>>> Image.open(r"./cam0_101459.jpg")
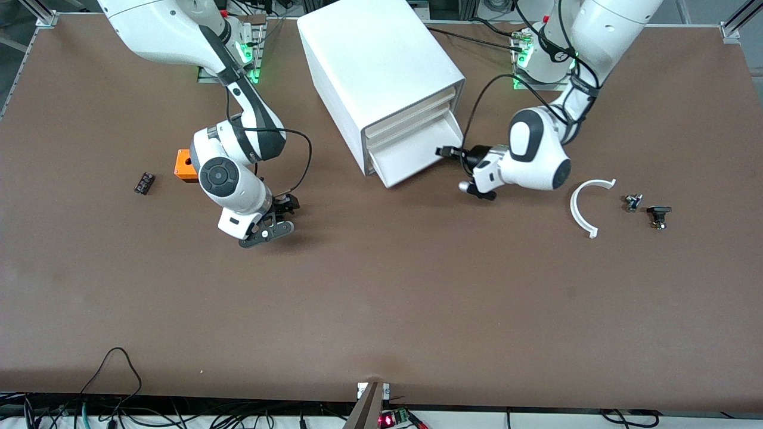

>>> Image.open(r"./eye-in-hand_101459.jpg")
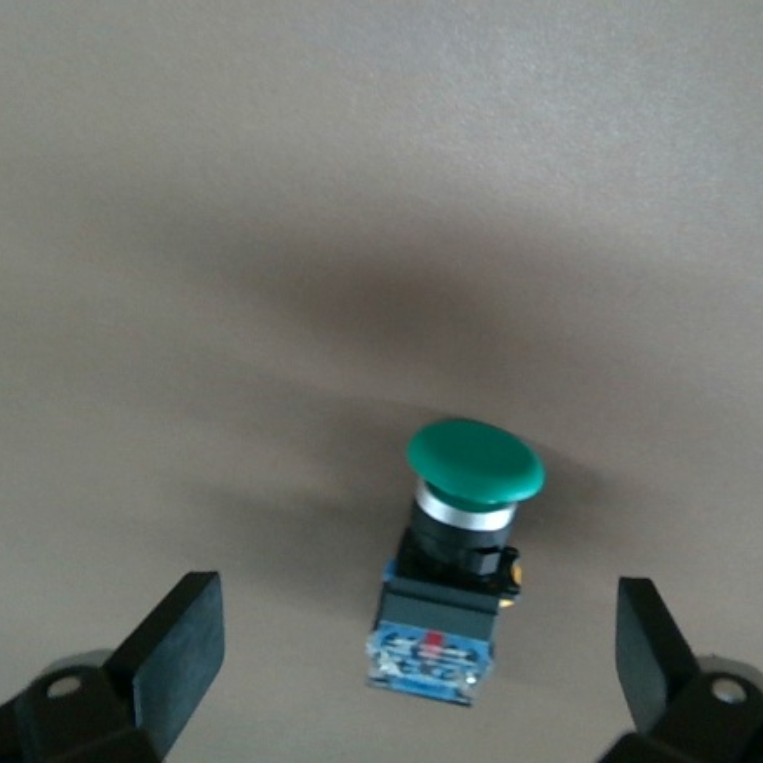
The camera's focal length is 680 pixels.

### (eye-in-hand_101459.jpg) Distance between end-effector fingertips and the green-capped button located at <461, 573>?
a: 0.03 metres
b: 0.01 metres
a

